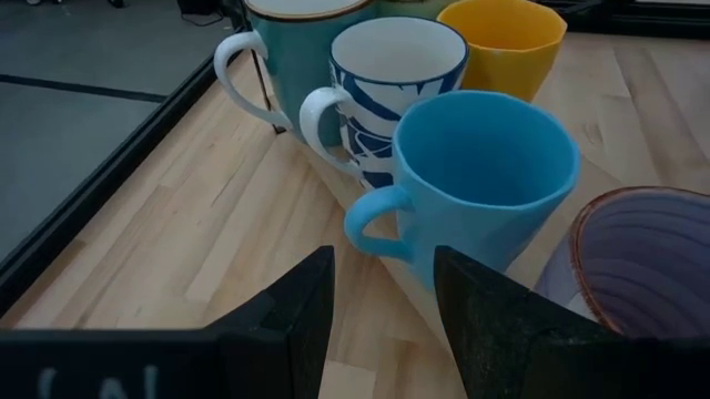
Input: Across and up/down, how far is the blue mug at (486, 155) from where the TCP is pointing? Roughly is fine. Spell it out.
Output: Right: seven centimetres; up: one centimetre.
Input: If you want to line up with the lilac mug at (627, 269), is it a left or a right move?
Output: Right.
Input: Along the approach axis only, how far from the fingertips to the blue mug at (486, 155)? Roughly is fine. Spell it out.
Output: Twelve centimetres.
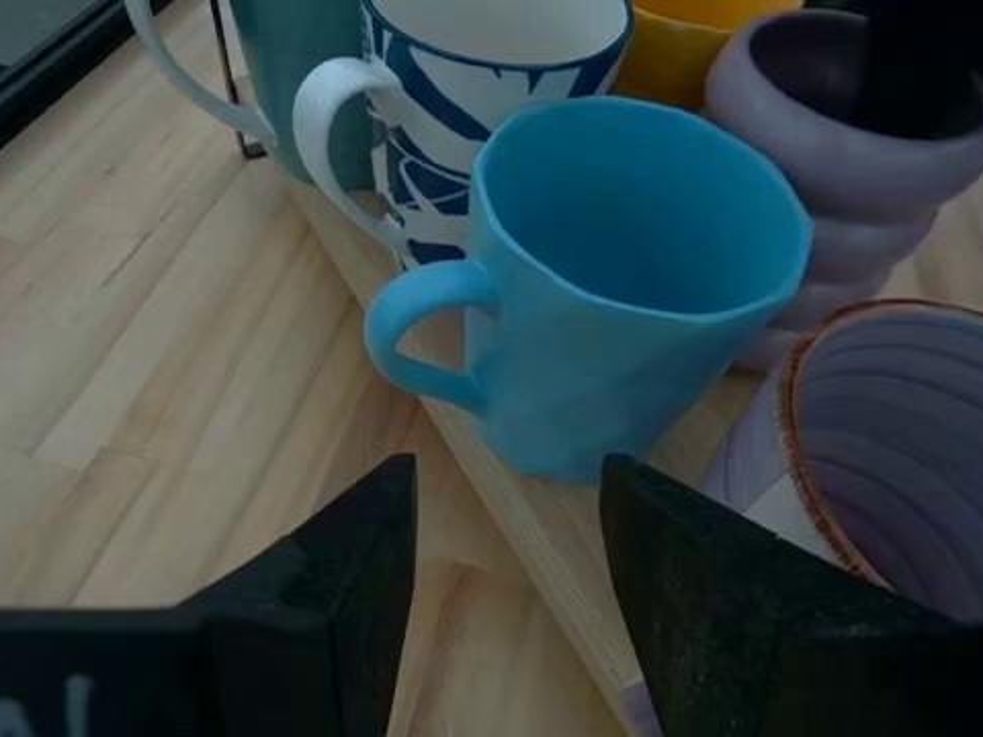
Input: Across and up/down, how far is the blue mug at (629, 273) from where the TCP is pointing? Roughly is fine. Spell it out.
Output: Right: five centimetres; up: one centimetre.
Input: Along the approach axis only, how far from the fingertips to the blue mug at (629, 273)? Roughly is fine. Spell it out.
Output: Twelve centimetres.
